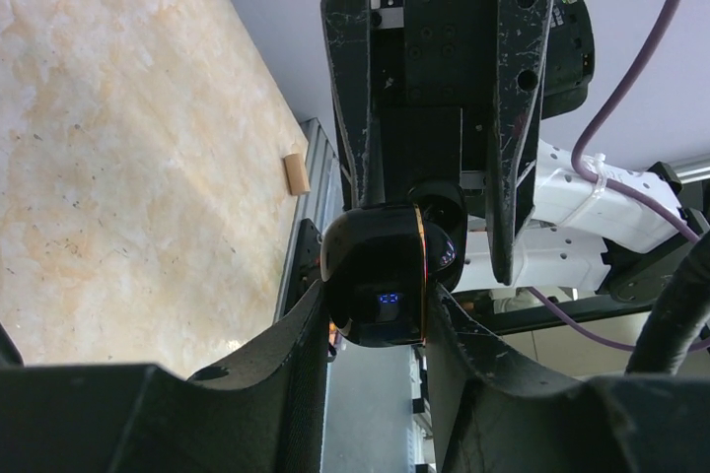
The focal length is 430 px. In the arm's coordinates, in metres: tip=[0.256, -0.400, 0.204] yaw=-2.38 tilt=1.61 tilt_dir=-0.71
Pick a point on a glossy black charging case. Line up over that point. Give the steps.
Glossy black charging case: at (377, 271)
Where the gripper would land: (8, 385)
Gap right in the image ≈ -0.023 m (as if seen from straight overhead; perspective puts the point's pixel right of the landing spot)
Gap up in the image ≈ -0.013 m (as if seen from straight overhead; perspective puts the point's pixel above the landing spot)
Image right, in the arm's axes = (cos(yaw), sin(yaw)) = (cos(-2.38), sin(-2.38)) = (-0.724, -0.690)
Image up, in the arm's axes = (-sin(yaw), cos(yaw)) = (0.690, -0.724)
Move = gap right × image right + gap up × image up = -0.023 × (-0.724, -0.690) + (-0.013) × (0.690, -0.724) = (0.008, 0.025) m
Target = tip + move = (0.256, -0.400) + (0.008, 0.025) = (0.264, -0.375) m
Length of the move = √(0.008² + 0.025²) = 0.026 m
Lined up before moving (within 0.02 m)? 0.026 ≥ 0.02, so no
